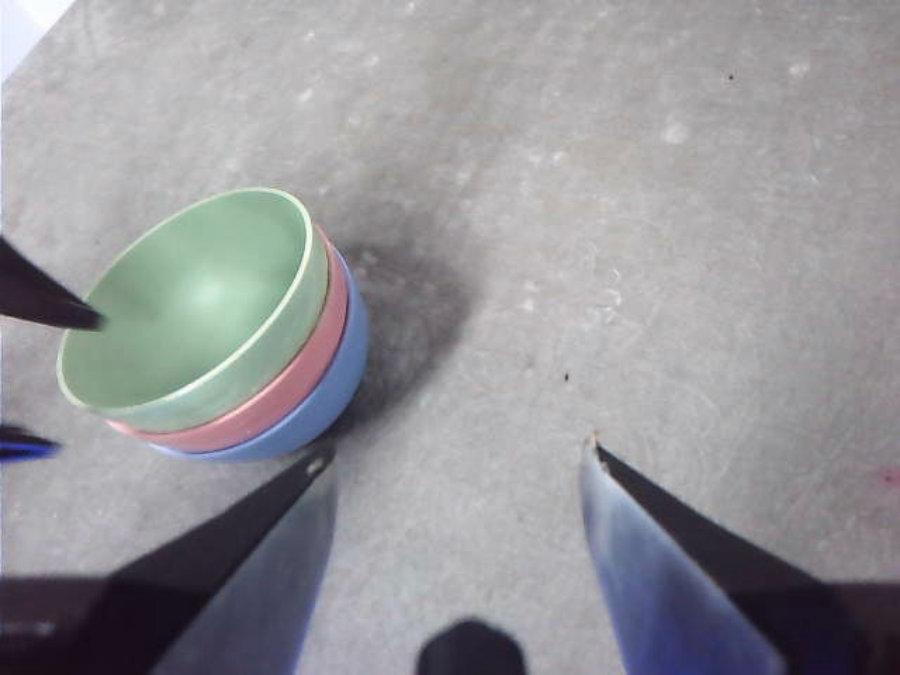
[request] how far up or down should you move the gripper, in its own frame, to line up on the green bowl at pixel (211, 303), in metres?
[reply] 0.055 m down
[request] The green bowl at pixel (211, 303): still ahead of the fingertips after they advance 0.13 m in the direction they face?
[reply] yes
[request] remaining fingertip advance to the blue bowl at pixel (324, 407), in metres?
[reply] 0.188 m
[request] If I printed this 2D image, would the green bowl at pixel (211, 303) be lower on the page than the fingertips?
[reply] no
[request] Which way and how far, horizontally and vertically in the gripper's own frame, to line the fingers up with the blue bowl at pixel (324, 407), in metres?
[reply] 0.073 m left, 0.087 m down
